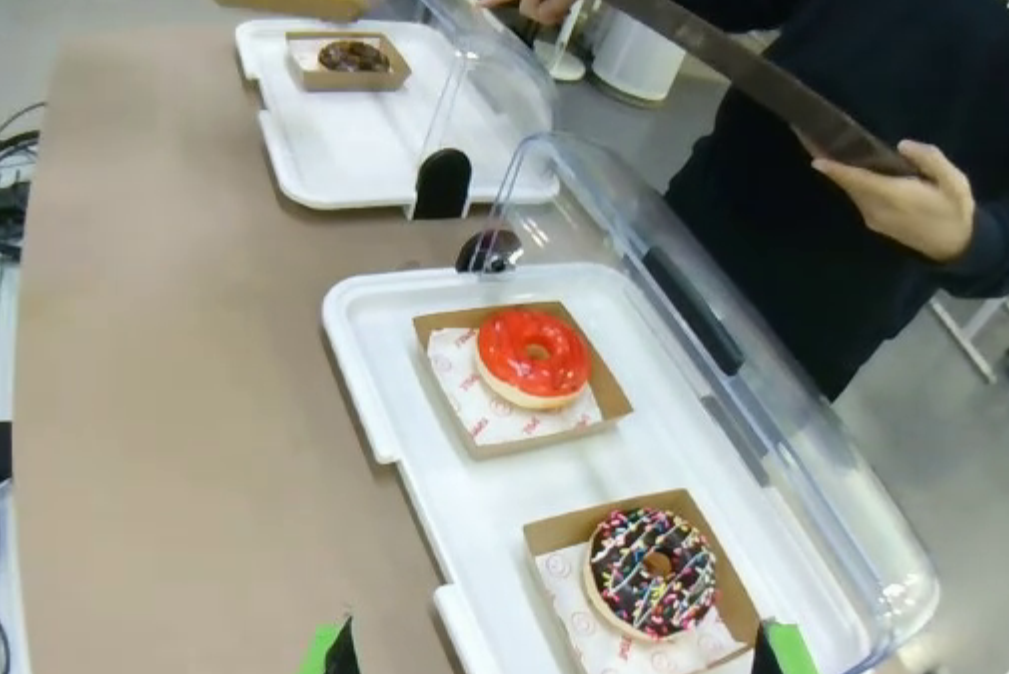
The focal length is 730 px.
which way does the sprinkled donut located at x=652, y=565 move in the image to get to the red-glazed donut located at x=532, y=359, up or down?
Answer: up
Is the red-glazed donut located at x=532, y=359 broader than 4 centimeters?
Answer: yes
